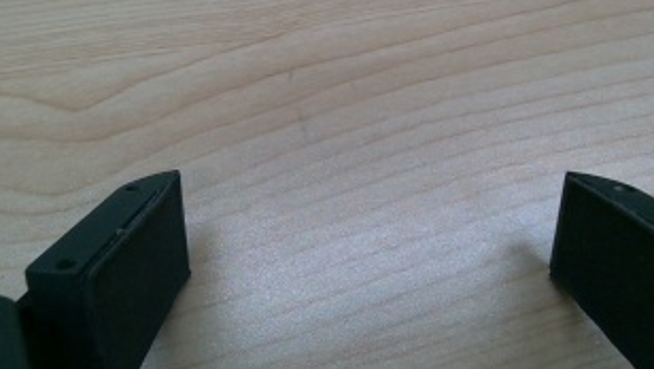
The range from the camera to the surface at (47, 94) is 12.4 centimeters.
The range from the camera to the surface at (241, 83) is 12.6 centimeters.
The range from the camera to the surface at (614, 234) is 7.5 centimeters.
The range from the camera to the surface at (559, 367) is 9.5 centimeters.
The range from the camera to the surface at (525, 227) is 10.8 centimeters.
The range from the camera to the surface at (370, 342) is 9.7 centimeters.
